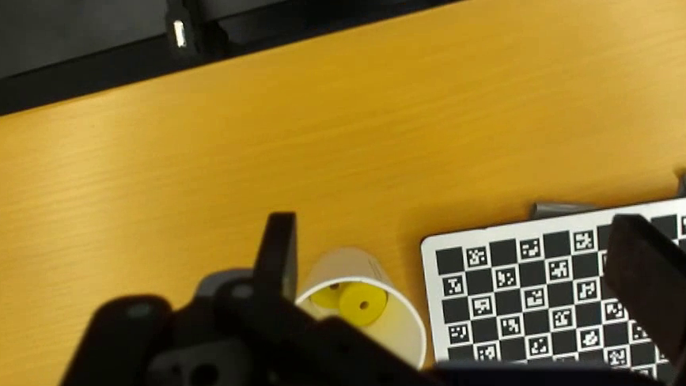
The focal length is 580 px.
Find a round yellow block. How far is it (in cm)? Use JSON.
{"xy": [361, 297], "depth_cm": 42.5}
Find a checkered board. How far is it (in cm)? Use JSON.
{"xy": [523, 305], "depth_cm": 44.1}
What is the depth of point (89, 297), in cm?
45.4
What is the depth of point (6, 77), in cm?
45.9
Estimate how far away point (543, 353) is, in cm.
45.0
